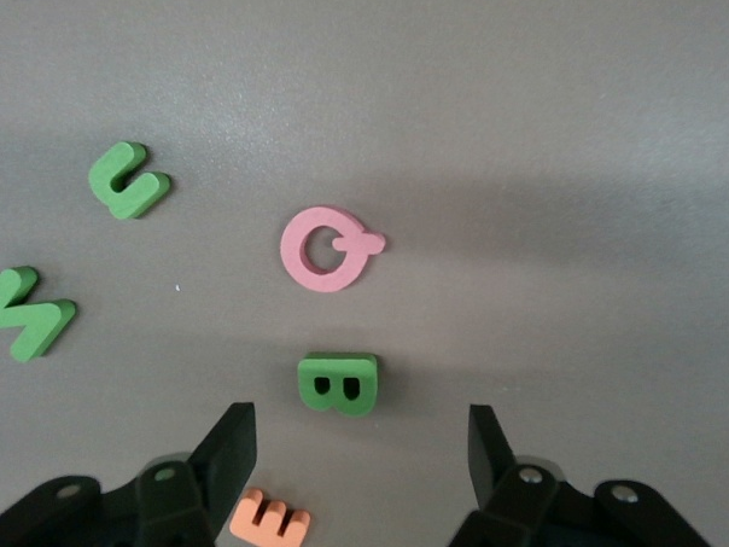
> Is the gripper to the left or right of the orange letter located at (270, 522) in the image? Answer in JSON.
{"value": "right"}
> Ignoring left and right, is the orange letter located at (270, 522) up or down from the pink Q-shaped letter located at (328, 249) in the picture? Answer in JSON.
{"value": "down"}
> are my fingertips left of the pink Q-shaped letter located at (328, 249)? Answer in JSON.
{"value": false}
